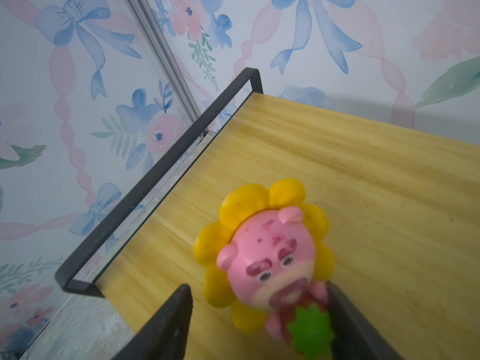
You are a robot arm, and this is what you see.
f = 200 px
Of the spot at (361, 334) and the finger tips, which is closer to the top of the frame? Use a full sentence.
The finger tips are closer to the top edge than the spot at (361, 334).

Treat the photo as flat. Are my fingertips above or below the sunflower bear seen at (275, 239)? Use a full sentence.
In the photo, the fingertips are below the sunflower bear seen at (275, 239).

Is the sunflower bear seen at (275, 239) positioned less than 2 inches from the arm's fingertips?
Yes.

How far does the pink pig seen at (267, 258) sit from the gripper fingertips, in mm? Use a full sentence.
The Euclidean distance from the gripper fingertips to the pink pig seen at (267, 258) is 31 millimeters.

